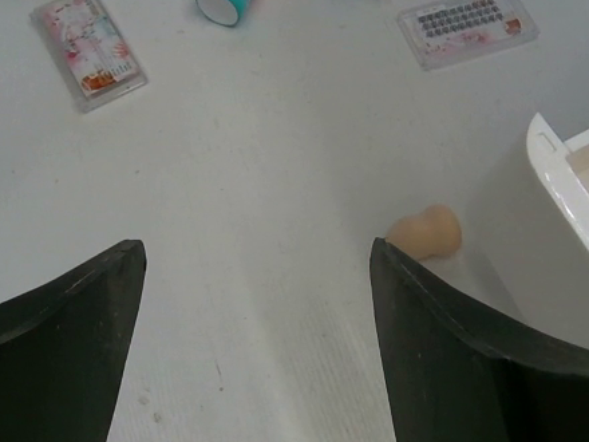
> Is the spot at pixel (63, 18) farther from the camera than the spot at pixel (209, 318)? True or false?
True.
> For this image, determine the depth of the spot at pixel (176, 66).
46.2 centimetres.
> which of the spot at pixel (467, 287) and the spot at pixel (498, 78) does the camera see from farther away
The spot at pixel (498, 78).
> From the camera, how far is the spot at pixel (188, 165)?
43.2 centimetres.
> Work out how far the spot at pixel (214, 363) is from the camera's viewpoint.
38.3 centimetres.
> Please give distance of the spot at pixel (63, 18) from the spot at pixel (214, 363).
33.3 centimetres.
